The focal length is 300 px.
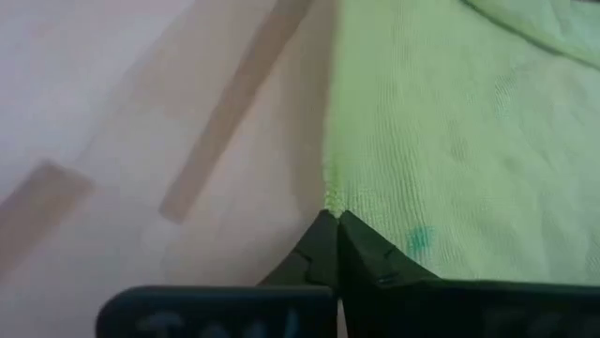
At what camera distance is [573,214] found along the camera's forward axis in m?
0.151

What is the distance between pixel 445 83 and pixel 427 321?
0.456ft

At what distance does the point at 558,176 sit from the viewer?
6.16 inches

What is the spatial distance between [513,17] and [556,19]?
3.9 cm

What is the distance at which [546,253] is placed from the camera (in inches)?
5.54

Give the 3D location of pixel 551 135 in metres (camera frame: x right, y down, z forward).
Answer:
(0.135, -0.019, 0.164)

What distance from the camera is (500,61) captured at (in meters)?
0.170

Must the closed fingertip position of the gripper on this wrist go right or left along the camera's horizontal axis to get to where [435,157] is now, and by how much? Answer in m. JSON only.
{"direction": "right", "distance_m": 0.049}

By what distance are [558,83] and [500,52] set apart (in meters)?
0.042

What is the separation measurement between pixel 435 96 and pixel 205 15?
10.9cm

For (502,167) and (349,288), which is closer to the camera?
(349,288)

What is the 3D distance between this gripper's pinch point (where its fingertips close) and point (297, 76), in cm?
6.1

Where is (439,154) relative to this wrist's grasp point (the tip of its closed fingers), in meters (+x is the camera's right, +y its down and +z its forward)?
(0.051, -0.026, 0.029)

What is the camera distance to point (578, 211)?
15.1cm

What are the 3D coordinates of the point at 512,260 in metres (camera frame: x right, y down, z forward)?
(0.093, 0.040, 0.134)

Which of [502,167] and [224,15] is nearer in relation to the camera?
[224,15]

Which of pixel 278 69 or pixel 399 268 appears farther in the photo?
pixel 278 69

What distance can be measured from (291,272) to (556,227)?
0.495ft

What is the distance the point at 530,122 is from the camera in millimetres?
162

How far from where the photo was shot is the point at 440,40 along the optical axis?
0.520 ft

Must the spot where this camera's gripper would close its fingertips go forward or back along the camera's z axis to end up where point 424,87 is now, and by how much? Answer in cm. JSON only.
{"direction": "forward", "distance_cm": 3.8}

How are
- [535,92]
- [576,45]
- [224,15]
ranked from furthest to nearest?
1. [576,45]
2. [535,92]
3. [224,15]

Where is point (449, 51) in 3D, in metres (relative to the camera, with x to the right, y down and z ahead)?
(0.077, -0.062, 0.159)

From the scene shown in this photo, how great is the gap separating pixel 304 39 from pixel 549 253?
14.9cm

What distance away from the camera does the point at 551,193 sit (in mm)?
152

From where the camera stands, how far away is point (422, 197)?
128mm

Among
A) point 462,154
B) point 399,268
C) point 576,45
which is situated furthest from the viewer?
point 576,45
